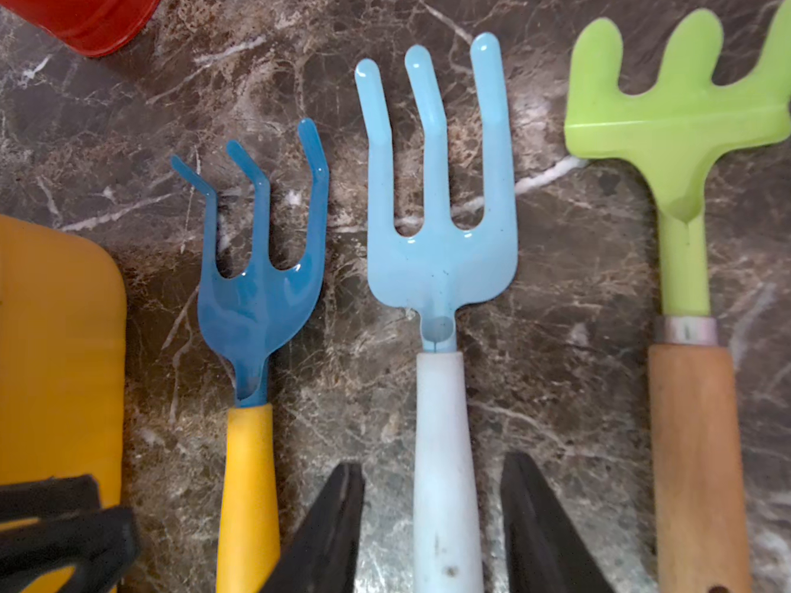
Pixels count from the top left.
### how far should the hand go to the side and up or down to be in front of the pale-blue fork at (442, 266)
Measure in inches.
0.1 inches right, then 0.6 inches up

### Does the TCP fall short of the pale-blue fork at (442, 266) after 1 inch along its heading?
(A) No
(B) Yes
B

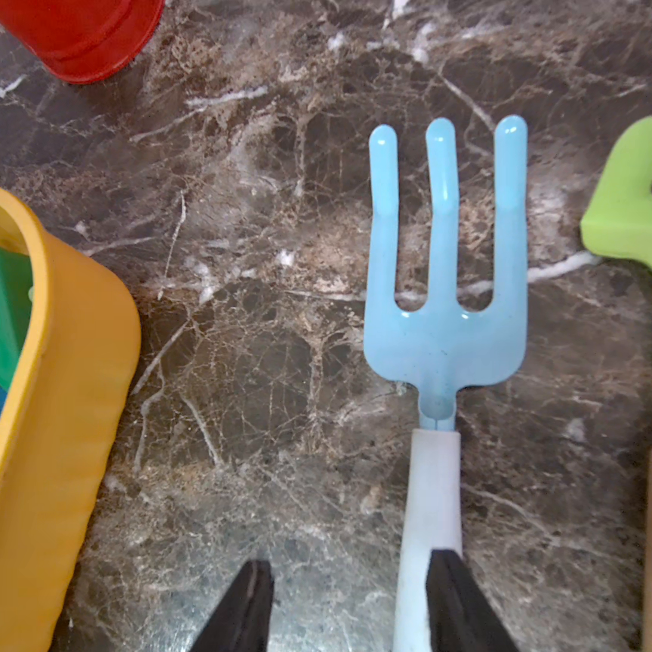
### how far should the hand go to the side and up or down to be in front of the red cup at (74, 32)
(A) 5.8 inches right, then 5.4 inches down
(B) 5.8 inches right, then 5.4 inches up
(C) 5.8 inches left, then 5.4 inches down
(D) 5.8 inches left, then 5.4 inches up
D

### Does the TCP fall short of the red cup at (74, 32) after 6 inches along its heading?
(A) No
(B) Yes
B

